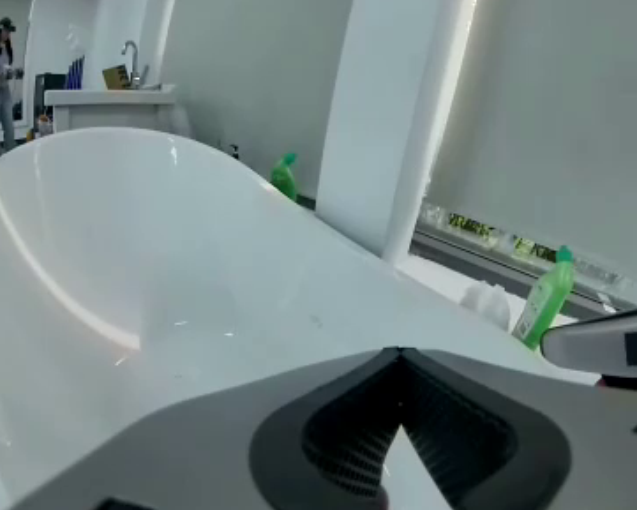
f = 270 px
Between the spot at x=493, y=23 and the spot at x=179, y=375, the one that lies farther from the camera is the spot at x=179, y=375.
The estimated depth of the spot at x=376, y=258 from the camera is 19.9 inches.
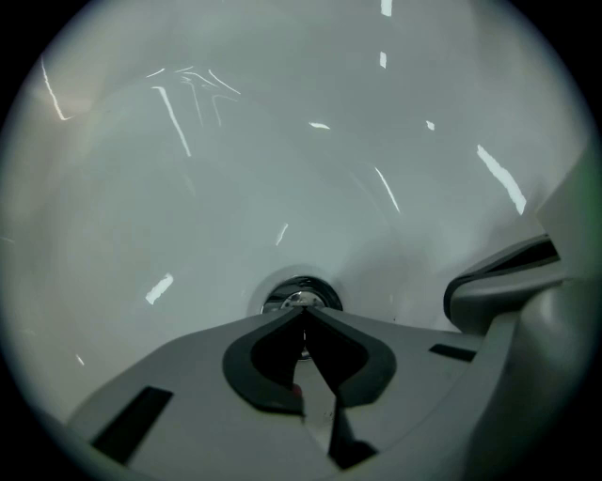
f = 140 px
Between the spot at x=250, y=143 and the spot at x=340, y=337, the one that lies farther from the camera is the spot at x=250, y=143.
The estimated depth of the spot at x=296, y=127 from the camera is 5.4 inches.
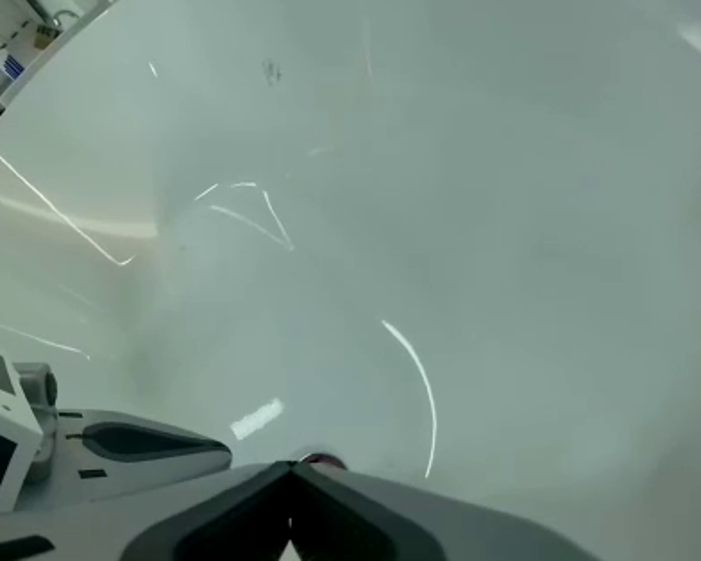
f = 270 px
Between the spot at x=102, y=245 and the spot at x=45, y=347, the one that lies farther from the camera is the spot at x=102, y=245.
The estimated depth of the spot at x=301, y=422 from the camera is 10.3 inches.
